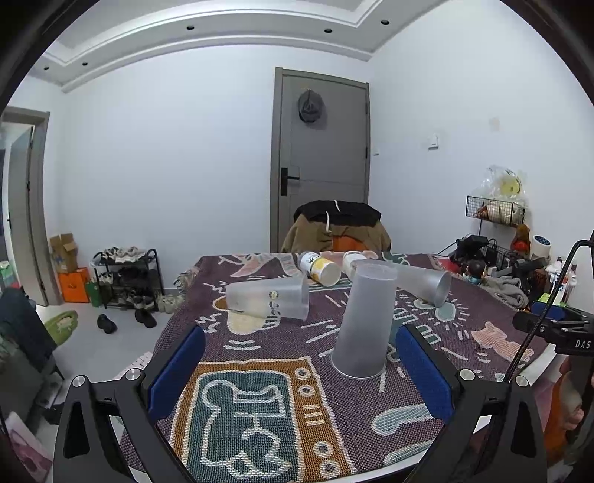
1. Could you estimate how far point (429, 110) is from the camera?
1.038 m
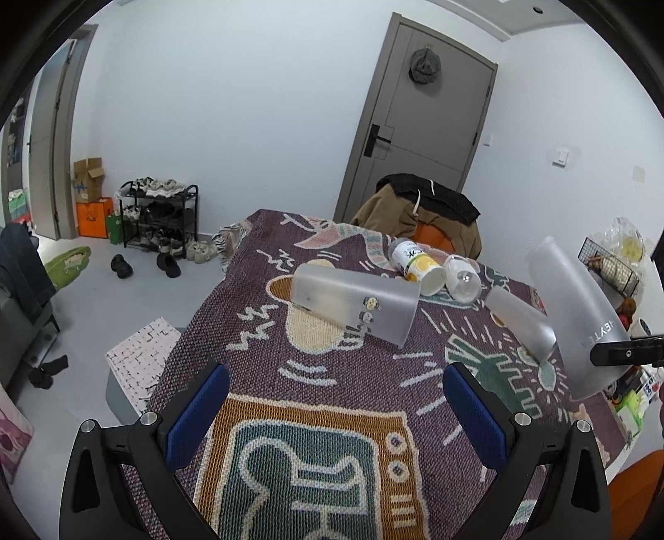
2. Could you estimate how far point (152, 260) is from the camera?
1.499 m
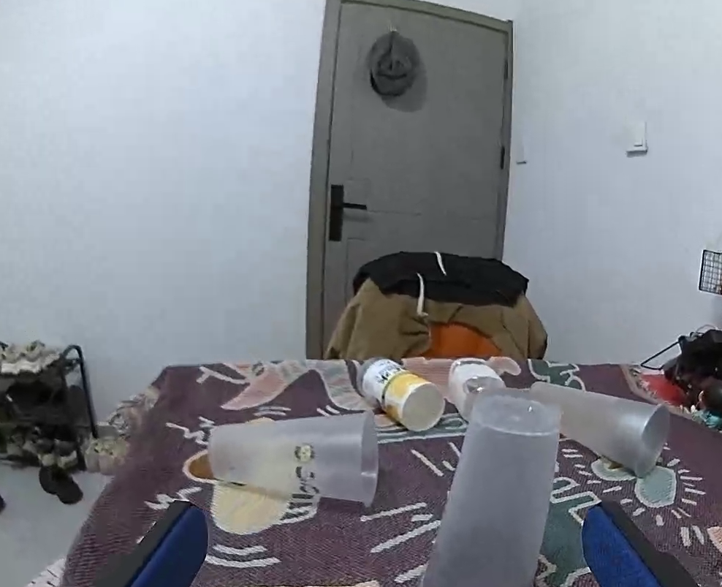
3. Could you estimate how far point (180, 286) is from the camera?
1.754 m
